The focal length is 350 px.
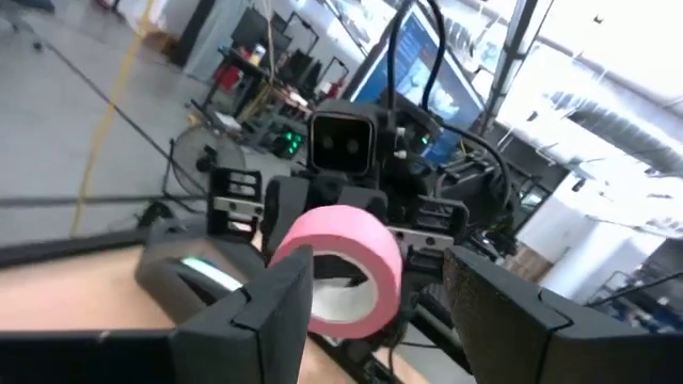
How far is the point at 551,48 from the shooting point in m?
3.61

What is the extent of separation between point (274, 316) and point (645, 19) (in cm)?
401.1

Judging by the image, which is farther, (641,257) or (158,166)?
(641,257)

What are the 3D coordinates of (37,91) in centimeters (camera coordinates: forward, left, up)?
(253.5, 227.1, 77.5)

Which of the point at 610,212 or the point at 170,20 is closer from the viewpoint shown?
the point at 610,212

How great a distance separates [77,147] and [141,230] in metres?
2.27

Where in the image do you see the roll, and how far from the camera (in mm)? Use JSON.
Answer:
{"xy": [343, 253], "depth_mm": 150}

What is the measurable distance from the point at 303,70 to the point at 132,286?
4.74 meters

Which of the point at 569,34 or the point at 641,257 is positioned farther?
the point at 641,257

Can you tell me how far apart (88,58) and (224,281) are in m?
4.42

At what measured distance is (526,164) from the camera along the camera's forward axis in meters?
4.64

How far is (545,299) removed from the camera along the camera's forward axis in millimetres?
70

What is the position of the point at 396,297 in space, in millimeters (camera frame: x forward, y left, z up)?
(155, -23, -45)

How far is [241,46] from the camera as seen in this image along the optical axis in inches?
161.71

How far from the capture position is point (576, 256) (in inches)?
177.09

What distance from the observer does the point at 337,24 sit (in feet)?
15.73

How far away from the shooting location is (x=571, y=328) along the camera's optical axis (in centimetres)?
5.8

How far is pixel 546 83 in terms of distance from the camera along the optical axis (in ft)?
12.57
